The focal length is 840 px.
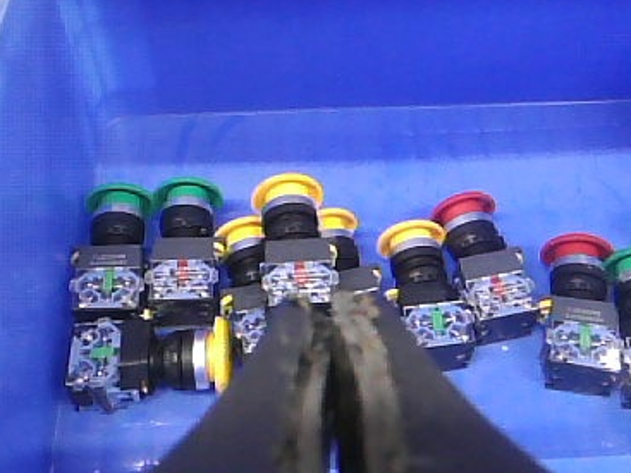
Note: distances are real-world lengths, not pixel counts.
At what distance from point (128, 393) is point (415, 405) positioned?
0.343m

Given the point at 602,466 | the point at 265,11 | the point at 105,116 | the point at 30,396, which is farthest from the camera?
the point at 105,116

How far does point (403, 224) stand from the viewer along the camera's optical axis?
45.5 centimetres

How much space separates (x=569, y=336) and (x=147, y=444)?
21.1 centimetres

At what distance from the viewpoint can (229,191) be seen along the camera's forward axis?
0.509 m

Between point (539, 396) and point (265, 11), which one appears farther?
point (265, 11)

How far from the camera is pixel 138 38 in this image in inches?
19.40

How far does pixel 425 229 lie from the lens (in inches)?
18.00

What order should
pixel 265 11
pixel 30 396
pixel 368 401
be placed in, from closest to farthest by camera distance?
pixel 368 401
pixel 30 396
pixel 265 11

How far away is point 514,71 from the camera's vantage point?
1.734 ft

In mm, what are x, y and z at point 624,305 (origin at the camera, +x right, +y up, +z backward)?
(157, -35, -432)

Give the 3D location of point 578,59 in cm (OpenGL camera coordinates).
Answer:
(16.6, 11.2, -52.3)

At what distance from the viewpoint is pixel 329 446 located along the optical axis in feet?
0.353

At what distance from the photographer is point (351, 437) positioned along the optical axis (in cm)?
10.3

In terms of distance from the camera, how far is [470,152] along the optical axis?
0.529 meters

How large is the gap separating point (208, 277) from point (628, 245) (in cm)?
23.9

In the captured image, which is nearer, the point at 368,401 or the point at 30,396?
the point at 368,401

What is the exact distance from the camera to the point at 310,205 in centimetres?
43.8

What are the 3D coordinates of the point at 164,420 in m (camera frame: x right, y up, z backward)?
(-0.073, -0.088, -0.421)

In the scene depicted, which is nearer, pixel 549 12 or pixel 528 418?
pixel 528 418

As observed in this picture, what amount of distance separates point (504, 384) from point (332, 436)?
13.35 inches

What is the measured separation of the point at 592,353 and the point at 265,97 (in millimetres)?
253

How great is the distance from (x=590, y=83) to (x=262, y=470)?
514mm
